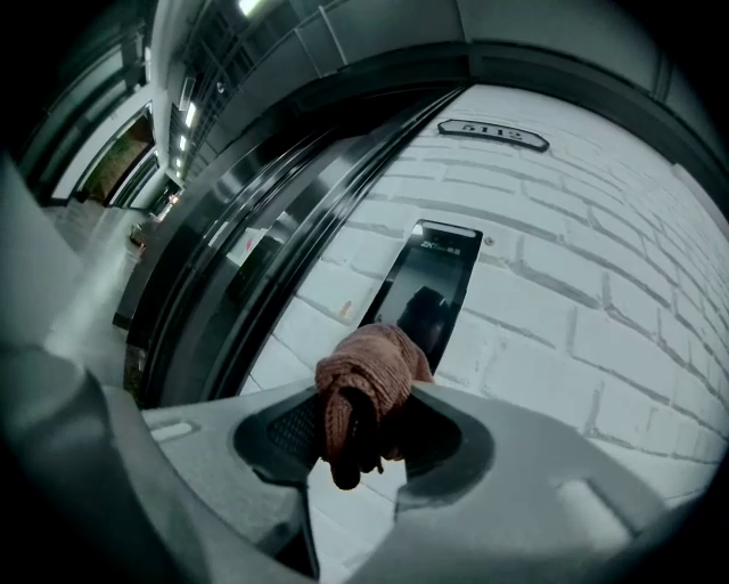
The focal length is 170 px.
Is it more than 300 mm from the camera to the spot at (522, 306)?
no
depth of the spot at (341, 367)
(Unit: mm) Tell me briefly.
The spot at (341, 367) has a depth from the camera of 76 mm.
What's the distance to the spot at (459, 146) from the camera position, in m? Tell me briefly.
Looking through the camera, the spot at (459, 146) is about 0.268 m away.
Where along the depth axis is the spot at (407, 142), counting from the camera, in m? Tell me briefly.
In this image, the depth of the spot at (407, 142) is roughly 0.309 m.
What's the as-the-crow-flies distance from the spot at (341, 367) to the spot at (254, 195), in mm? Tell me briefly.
The spot at (341, 367) and the spot at (254, 195) are 1122 mm apart.
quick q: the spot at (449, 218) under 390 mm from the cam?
yes
